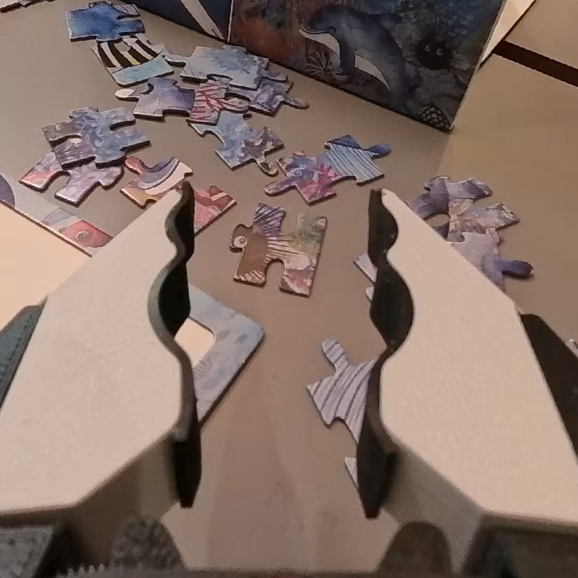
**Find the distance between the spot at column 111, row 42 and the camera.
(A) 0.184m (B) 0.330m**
(B)

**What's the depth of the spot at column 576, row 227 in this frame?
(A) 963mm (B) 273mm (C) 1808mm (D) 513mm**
(B)

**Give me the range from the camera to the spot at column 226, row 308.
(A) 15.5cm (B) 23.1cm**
(B)

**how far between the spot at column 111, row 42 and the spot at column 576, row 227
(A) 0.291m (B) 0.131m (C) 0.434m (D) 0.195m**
(A)

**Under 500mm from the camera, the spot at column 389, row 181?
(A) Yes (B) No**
(A)

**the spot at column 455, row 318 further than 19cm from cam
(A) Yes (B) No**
(B)

